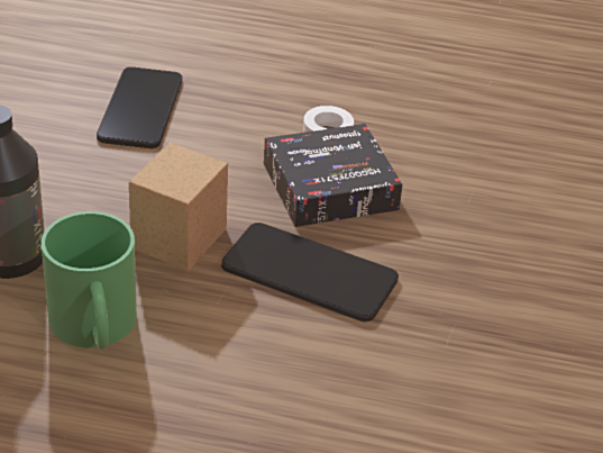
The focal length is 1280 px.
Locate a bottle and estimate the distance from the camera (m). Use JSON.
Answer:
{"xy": [2, 197], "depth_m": 1.115}

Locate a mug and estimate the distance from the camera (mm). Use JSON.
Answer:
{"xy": [90, 291], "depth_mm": 1072}

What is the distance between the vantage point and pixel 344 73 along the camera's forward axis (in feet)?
4.839

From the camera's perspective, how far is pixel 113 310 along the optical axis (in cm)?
109.6

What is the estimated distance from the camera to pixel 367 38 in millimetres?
1537

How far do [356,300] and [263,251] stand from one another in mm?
107

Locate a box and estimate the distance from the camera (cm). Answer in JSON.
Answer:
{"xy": [179, 205], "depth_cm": 115.2}

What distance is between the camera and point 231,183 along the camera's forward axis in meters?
1.304

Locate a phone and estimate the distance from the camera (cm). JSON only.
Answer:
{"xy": [311, 271], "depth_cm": 119.5}

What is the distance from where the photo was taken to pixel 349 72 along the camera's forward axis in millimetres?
1477

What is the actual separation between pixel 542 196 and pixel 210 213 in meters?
0.354

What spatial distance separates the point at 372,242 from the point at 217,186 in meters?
0.165

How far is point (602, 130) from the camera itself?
1415 millimetres

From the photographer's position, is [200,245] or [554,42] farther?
[554,42]

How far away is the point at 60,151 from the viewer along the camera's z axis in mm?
1329

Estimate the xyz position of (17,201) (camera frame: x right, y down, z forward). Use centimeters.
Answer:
(-25.0, -2.2, 112.5)

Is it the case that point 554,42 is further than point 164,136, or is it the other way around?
point 554,42

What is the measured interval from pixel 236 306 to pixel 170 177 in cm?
13.3

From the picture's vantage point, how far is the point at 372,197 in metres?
1.263

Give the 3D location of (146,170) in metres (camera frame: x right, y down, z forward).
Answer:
(-0.143, -0.052, 1.180)
